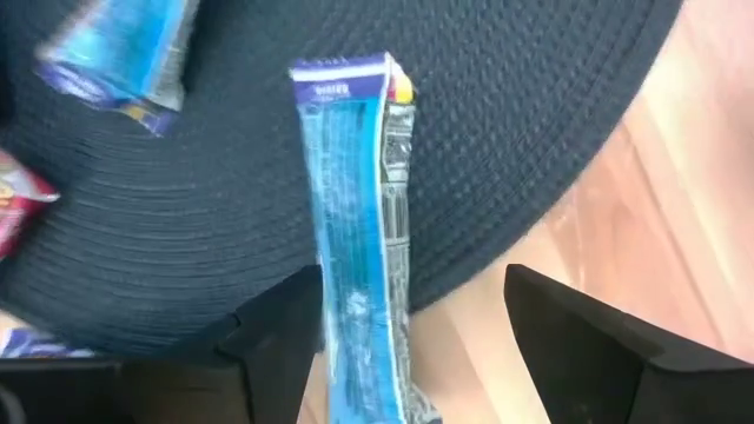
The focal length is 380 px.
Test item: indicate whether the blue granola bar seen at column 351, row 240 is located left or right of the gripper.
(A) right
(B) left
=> B
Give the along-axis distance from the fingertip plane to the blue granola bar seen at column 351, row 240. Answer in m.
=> 0.011 m
